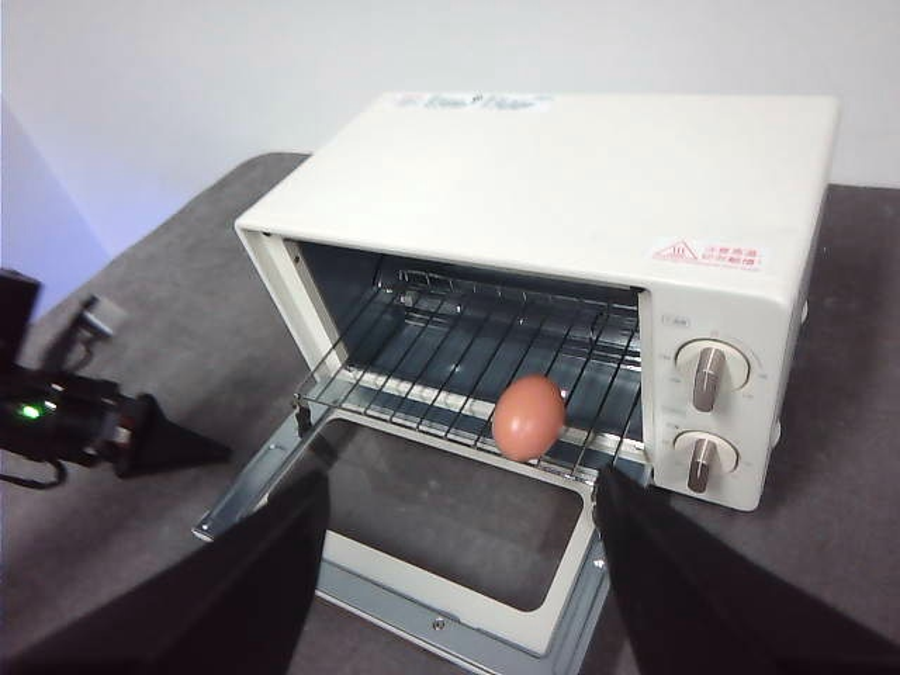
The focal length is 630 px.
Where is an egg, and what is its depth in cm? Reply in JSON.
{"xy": [529, 414], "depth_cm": 39.9}
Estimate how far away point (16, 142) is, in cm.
111.0
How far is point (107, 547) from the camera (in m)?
0.515
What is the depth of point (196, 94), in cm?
94.9
